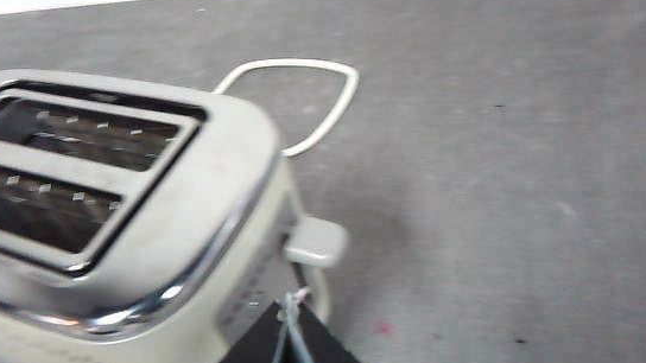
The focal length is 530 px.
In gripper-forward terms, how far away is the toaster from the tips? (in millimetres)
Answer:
83 millimeters
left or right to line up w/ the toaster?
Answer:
left
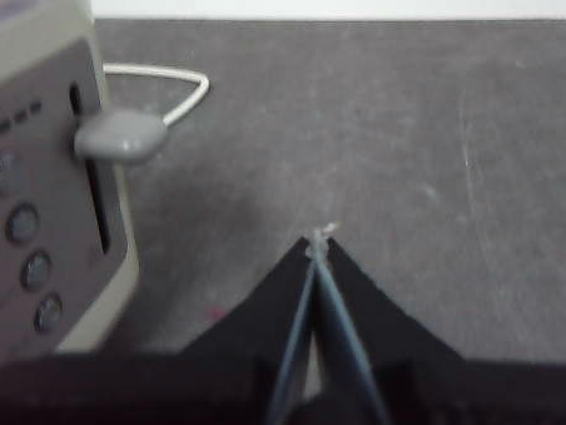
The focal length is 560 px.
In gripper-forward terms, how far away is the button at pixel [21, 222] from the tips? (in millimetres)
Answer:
51 millimeters
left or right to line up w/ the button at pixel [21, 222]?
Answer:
left
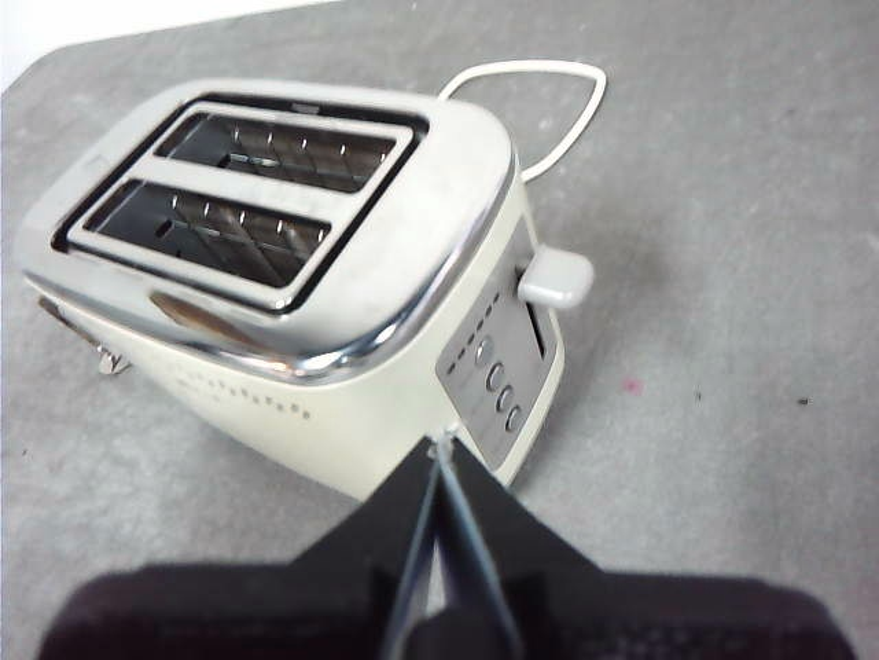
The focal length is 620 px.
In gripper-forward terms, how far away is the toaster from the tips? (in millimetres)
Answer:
116 millimeters
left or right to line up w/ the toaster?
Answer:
left
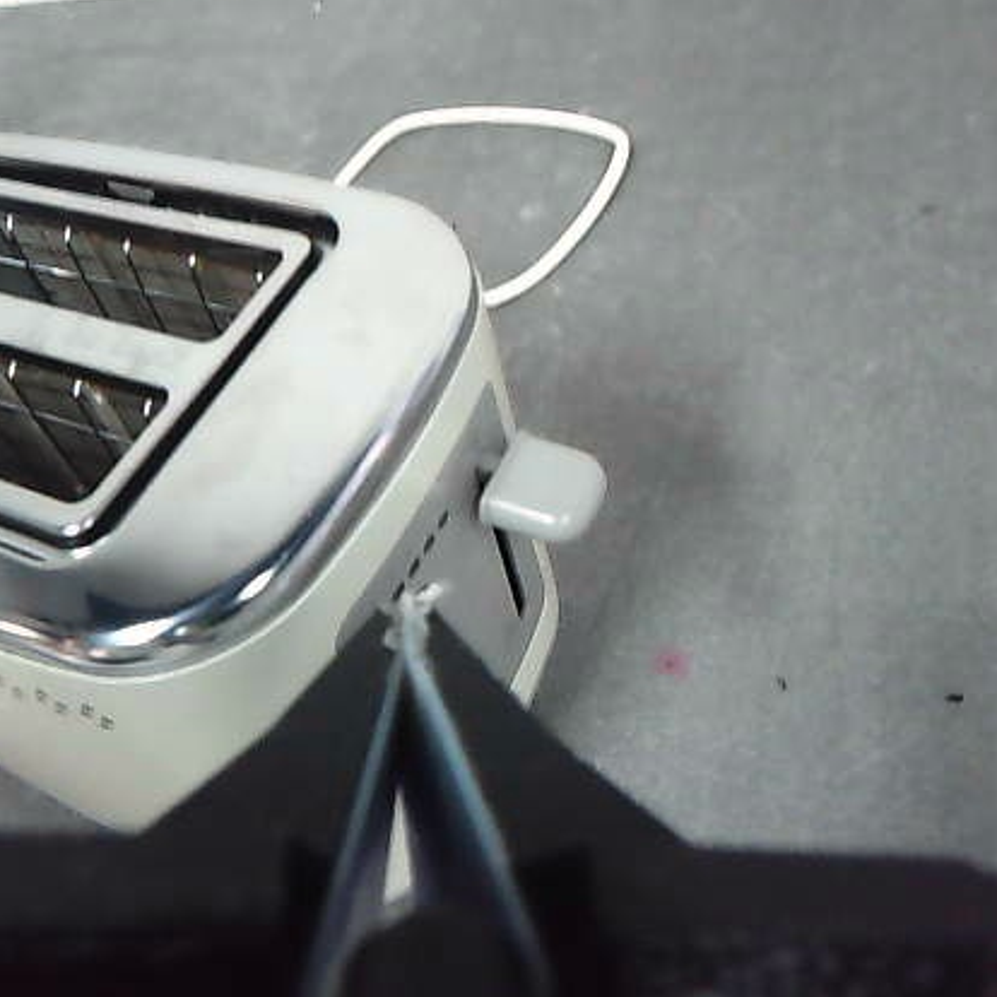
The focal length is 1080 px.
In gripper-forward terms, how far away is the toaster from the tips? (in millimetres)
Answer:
101 millimeters
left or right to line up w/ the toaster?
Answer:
left
